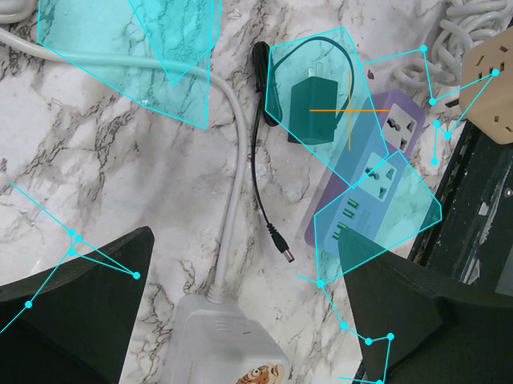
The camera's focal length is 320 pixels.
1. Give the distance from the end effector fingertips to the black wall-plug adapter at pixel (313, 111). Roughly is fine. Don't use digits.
Thirteen centimetres.
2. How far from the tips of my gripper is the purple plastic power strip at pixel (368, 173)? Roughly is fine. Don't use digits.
Seventeen centimetres.
